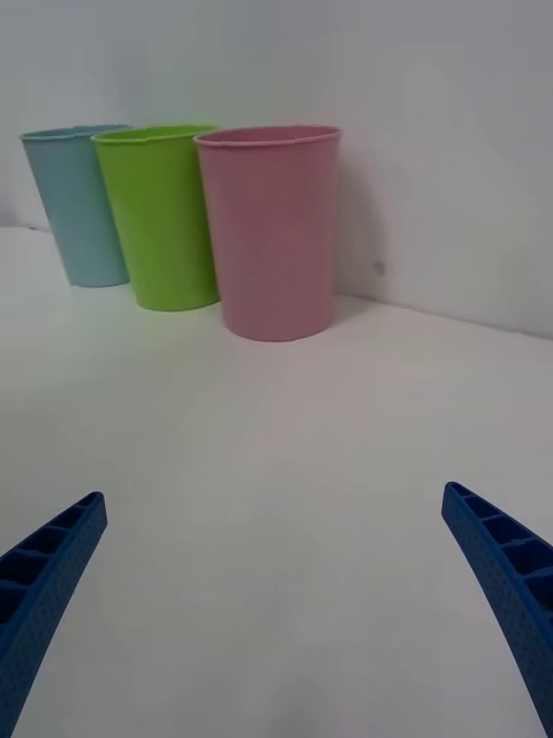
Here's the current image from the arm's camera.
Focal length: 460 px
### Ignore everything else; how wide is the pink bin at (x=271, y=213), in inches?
Approximately 5.5 in

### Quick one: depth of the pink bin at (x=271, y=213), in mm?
Approximately 460 mm

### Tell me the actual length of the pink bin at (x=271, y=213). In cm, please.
Approximately 26.3 cm

